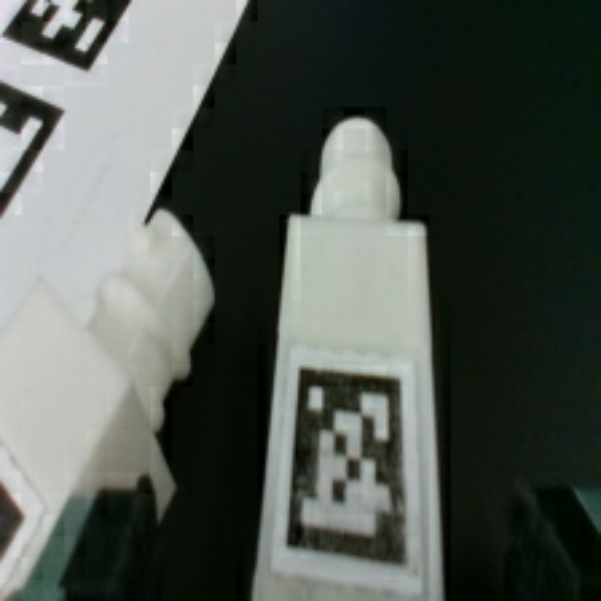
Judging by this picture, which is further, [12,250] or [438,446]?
[12,250]

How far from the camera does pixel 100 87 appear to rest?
0.17 metres

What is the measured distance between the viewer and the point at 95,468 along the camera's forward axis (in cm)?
7.8

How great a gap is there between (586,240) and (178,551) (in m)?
0.13

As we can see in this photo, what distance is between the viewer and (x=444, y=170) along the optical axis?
0.467 ft

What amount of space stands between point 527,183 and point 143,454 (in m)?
0.12

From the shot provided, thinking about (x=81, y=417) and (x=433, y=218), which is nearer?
(x=81, y=417)

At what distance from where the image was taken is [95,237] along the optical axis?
138mm

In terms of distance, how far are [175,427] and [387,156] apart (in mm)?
71

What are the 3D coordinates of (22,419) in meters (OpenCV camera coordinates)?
(-0.053, 0.013, 0.079)

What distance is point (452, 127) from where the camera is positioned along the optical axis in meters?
0.15

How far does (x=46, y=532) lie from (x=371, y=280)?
0.07 m

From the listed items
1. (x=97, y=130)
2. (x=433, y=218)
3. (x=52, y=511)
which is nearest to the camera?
(x=52, y=511)

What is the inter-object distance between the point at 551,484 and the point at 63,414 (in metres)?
0.11

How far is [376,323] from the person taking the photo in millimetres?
85

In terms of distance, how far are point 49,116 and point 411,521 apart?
0.515 feet

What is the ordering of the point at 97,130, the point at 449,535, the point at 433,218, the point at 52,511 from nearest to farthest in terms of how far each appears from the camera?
the point at 52,511, the point at 449,535, the point at 433,218, the point at 97,130

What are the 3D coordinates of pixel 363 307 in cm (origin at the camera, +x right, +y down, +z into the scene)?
(1.2, 0.1, 8.6)

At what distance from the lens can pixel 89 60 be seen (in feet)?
0.56

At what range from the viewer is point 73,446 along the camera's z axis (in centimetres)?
7.7

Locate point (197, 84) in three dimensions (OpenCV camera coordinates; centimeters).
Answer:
(-4.2, -4.6, 16.4)

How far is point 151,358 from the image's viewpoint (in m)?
0.10

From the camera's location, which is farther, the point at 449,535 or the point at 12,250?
the point at 12,250
